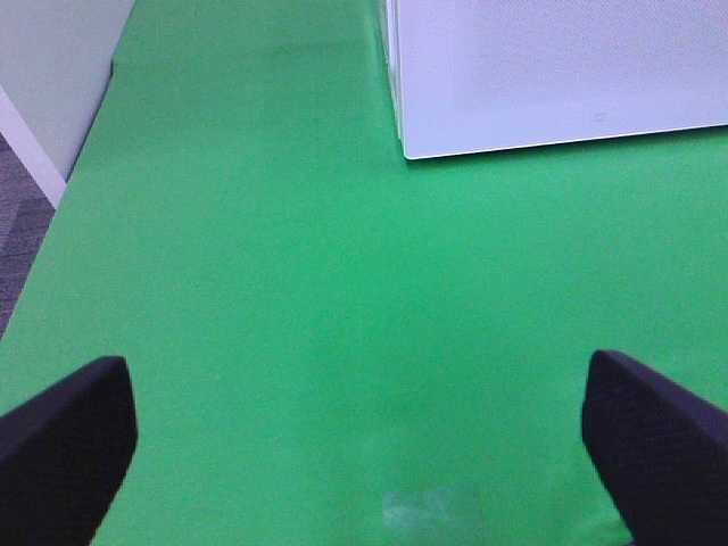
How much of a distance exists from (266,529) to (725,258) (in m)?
0.389

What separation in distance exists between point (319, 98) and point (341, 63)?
75mm

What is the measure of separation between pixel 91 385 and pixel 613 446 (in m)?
0.099

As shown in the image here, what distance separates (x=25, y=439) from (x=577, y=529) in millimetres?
324

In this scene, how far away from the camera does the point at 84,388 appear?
101 millimetres

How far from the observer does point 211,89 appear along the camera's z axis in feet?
2.238

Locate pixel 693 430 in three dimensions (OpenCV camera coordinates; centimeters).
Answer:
(5.1, 2.8, 8.7)

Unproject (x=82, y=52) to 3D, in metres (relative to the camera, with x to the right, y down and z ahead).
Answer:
(-0.329, -0.230, 0.667)

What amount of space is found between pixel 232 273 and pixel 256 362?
0.095 m

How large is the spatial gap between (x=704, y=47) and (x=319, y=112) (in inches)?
14.53

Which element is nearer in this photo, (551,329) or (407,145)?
(551,329)

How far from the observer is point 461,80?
479 millimetres

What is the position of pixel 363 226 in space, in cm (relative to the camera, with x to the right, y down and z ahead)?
(0.1, -1.9, 50.4)

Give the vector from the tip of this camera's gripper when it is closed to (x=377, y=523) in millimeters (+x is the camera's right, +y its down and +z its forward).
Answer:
(9, 132, 215)

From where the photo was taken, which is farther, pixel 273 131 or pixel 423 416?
pixel 273 131

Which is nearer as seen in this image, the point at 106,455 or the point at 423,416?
the point at 106,455

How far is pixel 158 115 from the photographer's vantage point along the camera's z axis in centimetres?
65.7

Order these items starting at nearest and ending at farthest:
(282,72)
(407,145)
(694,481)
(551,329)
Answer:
(694,481)
(551,329)
(407,145)
(282,72)

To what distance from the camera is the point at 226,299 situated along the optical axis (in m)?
0.464

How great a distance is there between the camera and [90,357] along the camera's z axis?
43.8 centimetres

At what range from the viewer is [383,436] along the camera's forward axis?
372 mm

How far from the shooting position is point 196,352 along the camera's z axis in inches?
17.01

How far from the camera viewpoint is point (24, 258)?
4.977 ft

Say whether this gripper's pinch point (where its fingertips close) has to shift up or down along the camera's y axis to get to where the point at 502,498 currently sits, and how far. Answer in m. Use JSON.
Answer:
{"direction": "down", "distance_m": 0.118}

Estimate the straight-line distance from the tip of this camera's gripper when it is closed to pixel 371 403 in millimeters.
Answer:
279

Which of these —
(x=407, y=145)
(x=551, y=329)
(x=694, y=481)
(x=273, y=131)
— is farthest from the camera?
(x=273, y=131)

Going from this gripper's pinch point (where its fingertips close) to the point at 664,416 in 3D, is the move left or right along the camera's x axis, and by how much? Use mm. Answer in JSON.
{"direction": "right", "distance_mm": 50}
